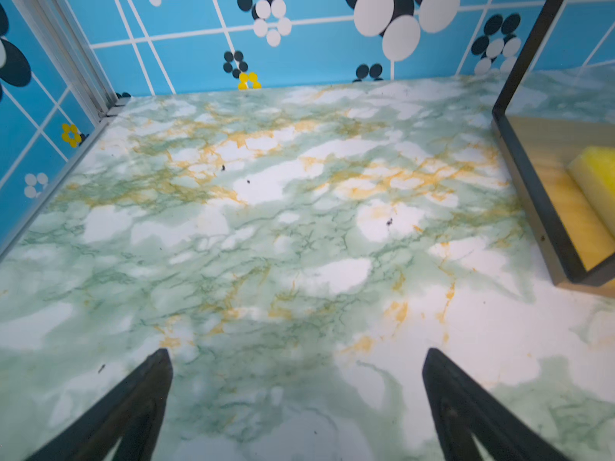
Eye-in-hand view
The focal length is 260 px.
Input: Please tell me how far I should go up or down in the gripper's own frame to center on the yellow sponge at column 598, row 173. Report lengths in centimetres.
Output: The gripper should go 2.3 centimetres up.
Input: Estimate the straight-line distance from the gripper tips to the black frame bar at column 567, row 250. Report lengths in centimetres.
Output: 20.5 centimetres away.
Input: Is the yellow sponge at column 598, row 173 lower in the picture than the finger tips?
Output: No.
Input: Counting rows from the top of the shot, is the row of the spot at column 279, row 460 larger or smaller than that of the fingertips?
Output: The row number is larger for the spot at column 279, row 460.
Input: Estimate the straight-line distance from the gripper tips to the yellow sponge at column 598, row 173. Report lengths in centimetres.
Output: 27.2 centimetres away.
